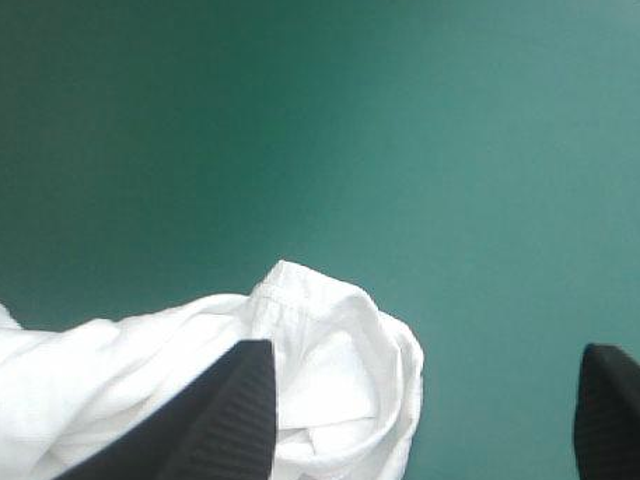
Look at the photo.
Given the gripper's current pointing direction, how far ahead of the fingertips is the bunched cloth @ (329, 382), in cm?
15.1 cm
Does the end effector need a leftward or rightward shift to align with the bunched cloth @ (329, 382)?
left
